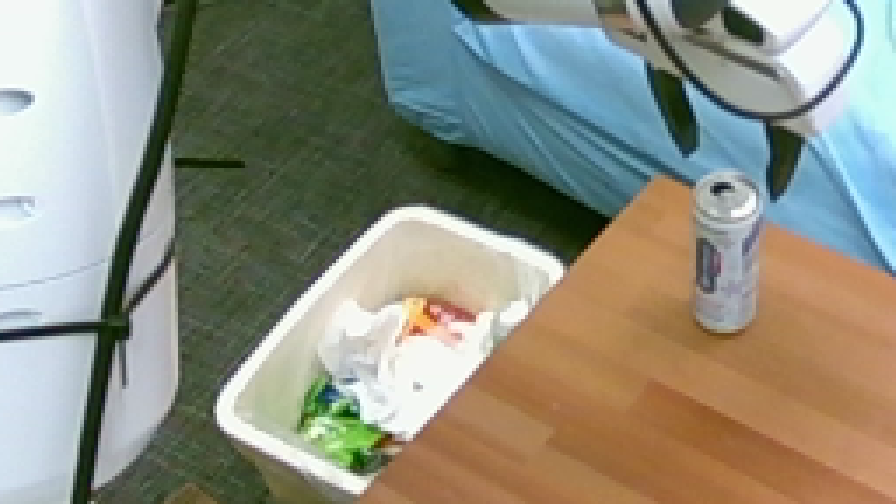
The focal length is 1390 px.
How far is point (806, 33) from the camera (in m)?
0.87
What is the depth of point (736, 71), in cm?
92.3
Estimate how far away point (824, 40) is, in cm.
87.3
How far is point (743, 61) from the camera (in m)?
0.91
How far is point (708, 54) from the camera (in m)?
0.93
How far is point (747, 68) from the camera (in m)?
0.91
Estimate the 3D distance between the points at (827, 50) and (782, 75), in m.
0.03
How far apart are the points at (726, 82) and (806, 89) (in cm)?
8.1
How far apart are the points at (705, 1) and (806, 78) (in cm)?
13.2
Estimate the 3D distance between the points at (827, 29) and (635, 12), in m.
0.16
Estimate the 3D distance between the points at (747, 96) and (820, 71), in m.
0.07
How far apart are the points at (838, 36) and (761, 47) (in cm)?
5.1
